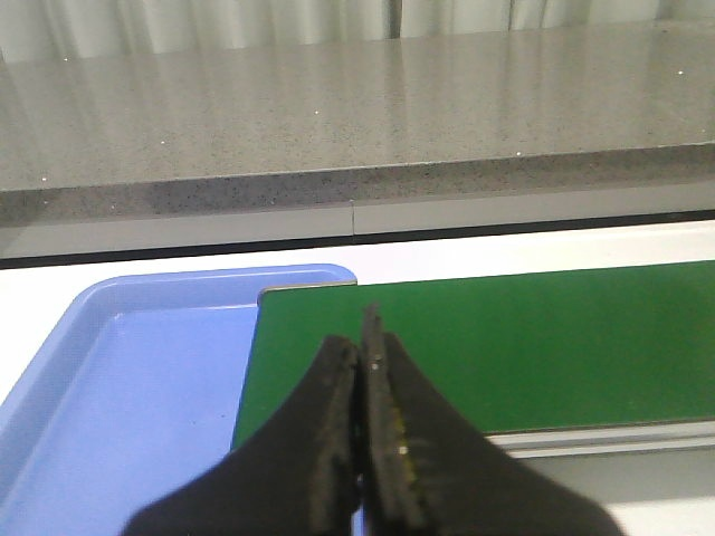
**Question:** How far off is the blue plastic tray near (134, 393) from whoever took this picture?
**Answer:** The blue plastic tray near (134, 393) appears at a camera distance of 441 millimetres.

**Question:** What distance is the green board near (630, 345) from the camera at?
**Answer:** As far as I can tell, the green board near (630, 345) is 361 millimetres from the camera.

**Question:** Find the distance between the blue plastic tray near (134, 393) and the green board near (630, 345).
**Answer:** The Euclidean distance from the blue plastic tray near (134, 393) to the green board near (630, 345) measures 367 millimetres.

